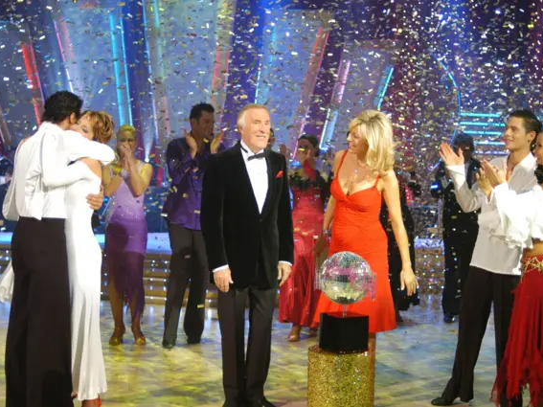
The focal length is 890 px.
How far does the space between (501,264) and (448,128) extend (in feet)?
25.1

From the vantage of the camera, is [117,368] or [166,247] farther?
[166,247]

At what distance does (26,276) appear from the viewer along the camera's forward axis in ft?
13.5

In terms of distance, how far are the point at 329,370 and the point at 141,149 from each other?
365 inches

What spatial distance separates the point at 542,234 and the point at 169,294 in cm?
321

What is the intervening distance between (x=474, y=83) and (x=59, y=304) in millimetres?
9237

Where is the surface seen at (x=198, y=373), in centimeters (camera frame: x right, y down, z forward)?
(-47, 109, 576)

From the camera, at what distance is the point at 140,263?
6698 mm

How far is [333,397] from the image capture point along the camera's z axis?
4.20 metres

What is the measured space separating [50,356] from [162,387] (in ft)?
4.48

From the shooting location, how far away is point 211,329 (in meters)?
7.37

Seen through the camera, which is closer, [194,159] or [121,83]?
[194,159]

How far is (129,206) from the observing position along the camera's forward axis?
665 centimetres

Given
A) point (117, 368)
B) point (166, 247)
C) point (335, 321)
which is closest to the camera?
point (335, 321)

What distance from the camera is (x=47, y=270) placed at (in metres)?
4.07

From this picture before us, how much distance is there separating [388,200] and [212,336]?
2.70 m

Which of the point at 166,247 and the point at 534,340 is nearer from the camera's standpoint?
the point at 534,340

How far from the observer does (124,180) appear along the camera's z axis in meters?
6.62

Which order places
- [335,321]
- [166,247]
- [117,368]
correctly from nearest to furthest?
[335,321] < [117,368] < [166,247]

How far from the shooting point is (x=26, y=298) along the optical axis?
412cm

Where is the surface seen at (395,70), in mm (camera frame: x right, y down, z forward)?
(1828, -1955, 13120)

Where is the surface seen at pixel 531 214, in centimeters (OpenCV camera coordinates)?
(124, 5, 424)

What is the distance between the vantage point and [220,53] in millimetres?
12140
